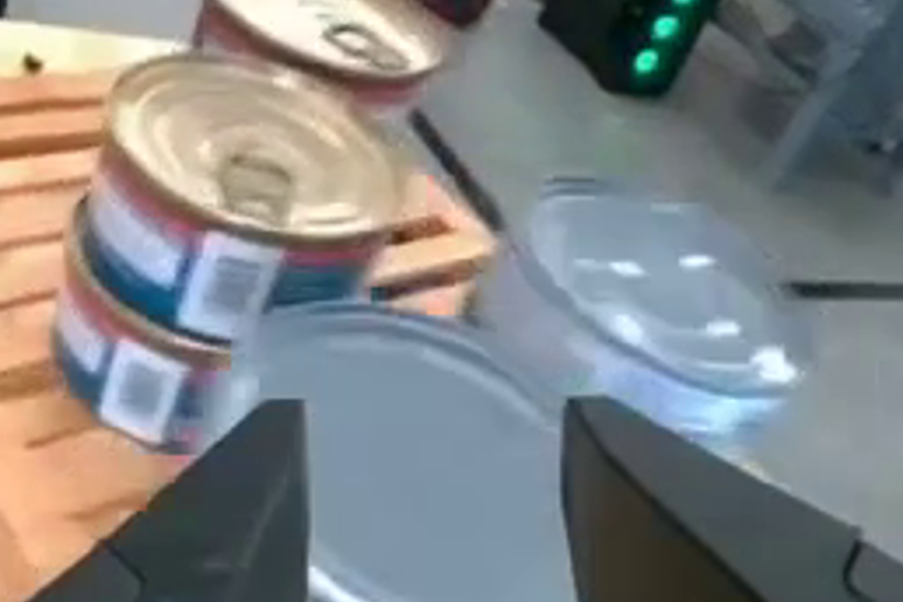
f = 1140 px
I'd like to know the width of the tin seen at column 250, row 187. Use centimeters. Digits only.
7.6
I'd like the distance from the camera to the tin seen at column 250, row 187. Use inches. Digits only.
11.6
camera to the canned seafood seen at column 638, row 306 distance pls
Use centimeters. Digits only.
28.4
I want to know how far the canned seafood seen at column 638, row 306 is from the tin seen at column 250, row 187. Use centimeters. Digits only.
10.3
